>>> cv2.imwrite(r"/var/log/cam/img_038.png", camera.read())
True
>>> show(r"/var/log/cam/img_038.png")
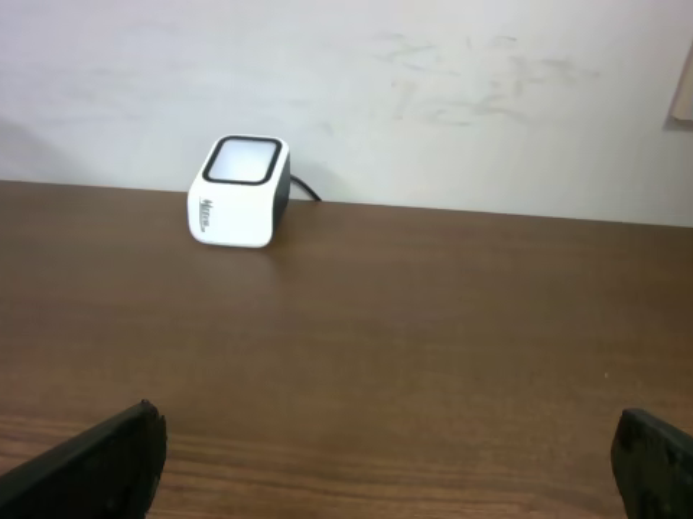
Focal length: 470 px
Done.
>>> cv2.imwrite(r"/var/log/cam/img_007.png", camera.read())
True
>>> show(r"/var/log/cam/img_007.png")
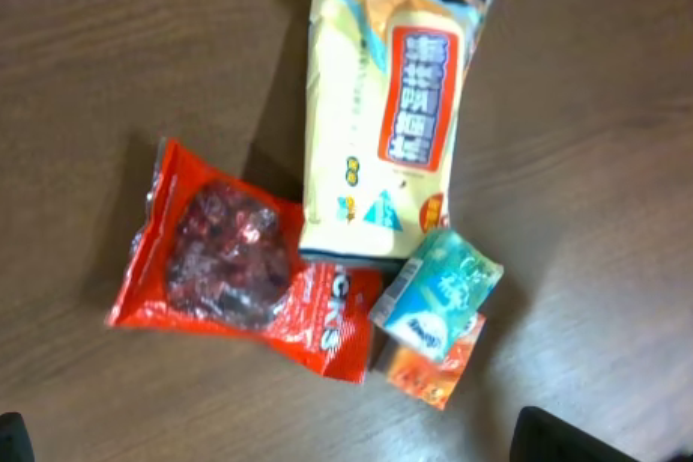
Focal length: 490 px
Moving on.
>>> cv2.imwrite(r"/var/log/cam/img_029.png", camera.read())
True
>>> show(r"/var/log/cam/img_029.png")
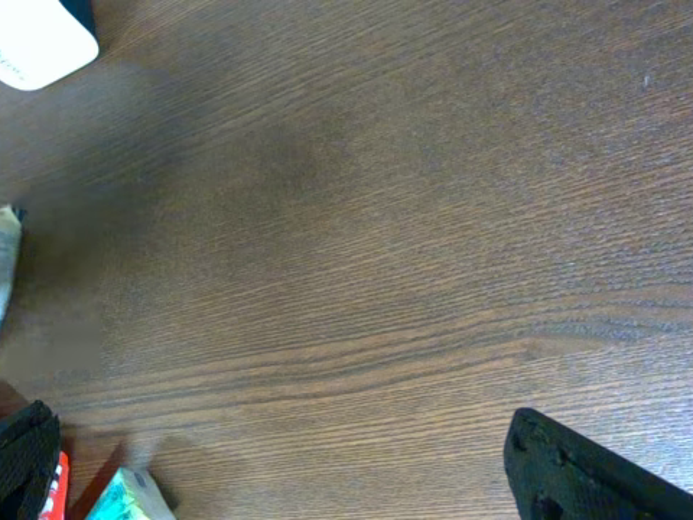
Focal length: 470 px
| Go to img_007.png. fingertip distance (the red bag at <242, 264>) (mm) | 199 |
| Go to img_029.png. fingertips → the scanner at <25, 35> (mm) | 348 |
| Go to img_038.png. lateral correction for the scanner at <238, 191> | left |
